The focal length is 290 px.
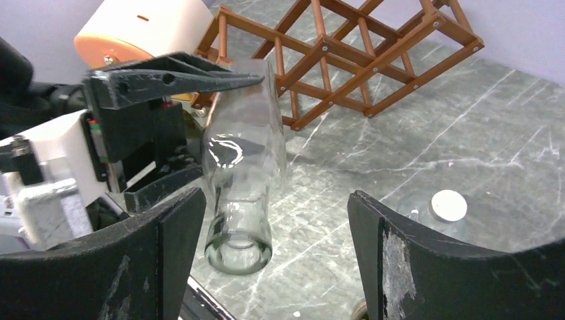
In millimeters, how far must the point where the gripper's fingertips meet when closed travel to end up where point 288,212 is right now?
422

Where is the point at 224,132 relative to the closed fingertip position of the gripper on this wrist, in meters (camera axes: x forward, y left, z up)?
(0.043, 0.036, 0.036)

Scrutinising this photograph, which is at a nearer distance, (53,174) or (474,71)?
(53,174)

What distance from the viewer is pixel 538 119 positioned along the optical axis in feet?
1.752

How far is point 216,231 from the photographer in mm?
134

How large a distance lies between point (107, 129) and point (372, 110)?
0.497 meters

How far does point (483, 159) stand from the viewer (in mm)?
526

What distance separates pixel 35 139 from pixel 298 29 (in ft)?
2.277

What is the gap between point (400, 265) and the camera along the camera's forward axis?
0.263 ft

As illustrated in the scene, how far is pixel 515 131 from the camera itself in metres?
0.535

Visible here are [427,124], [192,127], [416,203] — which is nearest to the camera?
[192,127]

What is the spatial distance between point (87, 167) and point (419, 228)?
0.647ft

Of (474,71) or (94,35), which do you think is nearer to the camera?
(94,35)

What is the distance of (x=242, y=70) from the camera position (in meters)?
0.259

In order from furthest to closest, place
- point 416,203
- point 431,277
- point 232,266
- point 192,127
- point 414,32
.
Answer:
point 416,203, point 192,127, point 414,32, point 232,266, point 431,277

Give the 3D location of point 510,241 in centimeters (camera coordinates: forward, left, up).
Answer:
(46.8, -36.5, -13.5)

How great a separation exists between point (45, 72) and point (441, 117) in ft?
2.795

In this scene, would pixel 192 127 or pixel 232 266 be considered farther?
pixel 192 127

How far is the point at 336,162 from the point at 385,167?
0.308 feet

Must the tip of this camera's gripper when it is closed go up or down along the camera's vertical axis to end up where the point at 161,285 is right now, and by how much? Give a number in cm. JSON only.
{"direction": "down", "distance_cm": 2.6}

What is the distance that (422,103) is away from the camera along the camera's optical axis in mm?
595

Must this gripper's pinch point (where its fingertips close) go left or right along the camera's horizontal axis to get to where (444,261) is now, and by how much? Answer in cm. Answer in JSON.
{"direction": "right", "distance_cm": 3.7}

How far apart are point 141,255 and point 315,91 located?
0.470 m

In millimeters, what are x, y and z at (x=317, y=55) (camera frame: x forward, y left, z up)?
(427, -44, 152)

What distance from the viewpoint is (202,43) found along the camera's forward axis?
1.768ft

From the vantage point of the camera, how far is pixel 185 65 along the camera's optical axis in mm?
231

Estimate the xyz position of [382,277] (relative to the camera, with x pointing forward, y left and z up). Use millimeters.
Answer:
(95, -32, -39)
